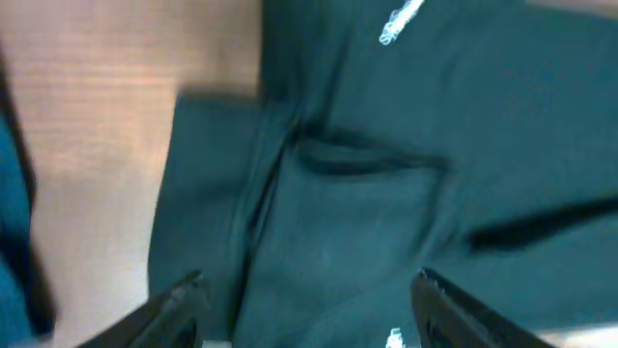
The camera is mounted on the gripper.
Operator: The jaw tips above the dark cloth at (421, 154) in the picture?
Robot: No.
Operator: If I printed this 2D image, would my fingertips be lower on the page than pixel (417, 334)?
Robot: No.
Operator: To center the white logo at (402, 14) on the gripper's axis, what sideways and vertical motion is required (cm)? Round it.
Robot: The gripper should go 8 centimetres right and 8 centimetres up.
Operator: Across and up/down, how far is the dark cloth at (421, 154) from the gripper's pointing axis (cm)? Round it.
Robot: The sideways and vertical offset from the gripper's axis to the dark cloth at (421, 154) is 10 centimetres right and 3 centimetres down.
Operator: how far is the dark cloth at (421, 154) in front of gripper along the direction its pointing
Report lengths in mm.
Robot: 186 millimetres in the pointing direction.
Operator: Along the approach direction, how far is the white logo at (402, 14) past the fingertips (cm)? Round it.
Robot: Close to 23 centimetres.
